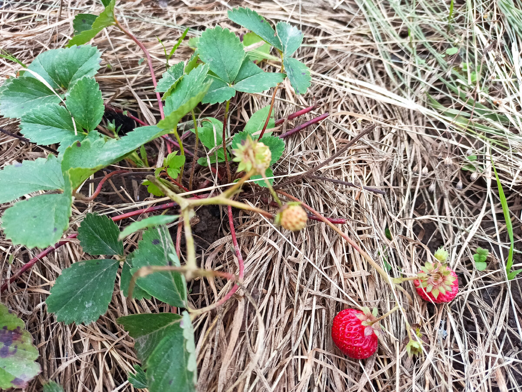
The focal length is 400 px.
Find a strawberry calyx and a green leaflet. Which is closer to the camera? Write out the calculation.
Strawberry calyx: at (436, 278), depth ≈ 21.1 cm
Green leaflet: at (159, 256), depth ≈ 18.2 cm
Comparison: 18.2 < 21.1
Closer to the camera: green leaflet
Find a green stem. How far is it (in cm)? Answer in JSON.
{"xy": [225, 141], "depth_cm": 22.0}
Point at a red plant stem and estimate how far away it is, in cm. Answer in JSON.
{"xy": [239, 262], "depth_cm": 19.5}
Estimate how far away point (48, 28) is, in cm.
29.9
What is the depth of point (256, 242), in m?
0.227
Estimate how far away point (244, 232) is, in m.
0.228
